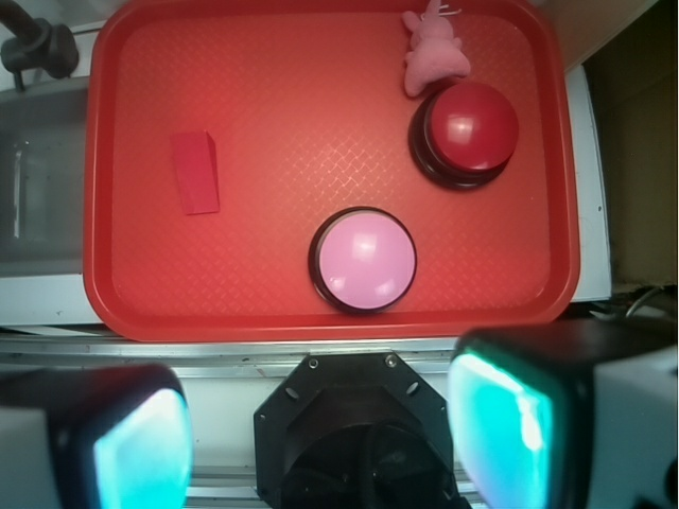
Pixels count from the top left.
(1) From the viewpoint of this shot, is the pink button at (x=365, y=260) under 20 cm away? Return a boolean.
Solution: false
(2) Depth reading at the surface at (x=198, y=421)?
Solution: The camera is 27.7 cm from the surface at (x=198, y=421).
(3) Please verify whether the lens is less than 20 cm from the surface at (x=31, y=117). Return a boolean.
Solution: false
(4) Let me know the depth of the surface at (x=92, y=20).
Solution: 29.1 cm or so.
(5) Tell me the distance from the camera to the surface at (x=414, y=349).
Solution: 27.2 cm from the camera.
(6) Is the gap between the camera and the surface at (x=503, y=287) smaller than 50 cm? Return a boolean.
Solution: true
(7) Estimate the camera's range to the surface at (x=285, y=175).
Solution: Looks like 28.7 cm.
